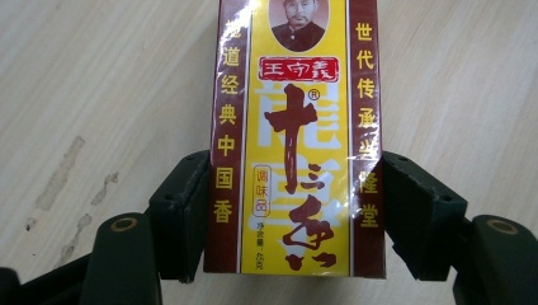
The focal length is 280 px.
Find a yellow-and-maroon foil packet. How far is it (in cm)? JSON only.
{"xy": [296, 211], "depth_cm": 8.2}
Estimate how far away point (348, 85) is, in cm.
8.7
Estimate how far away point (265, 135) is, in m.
0.086
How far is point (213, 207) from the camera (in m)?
0.083
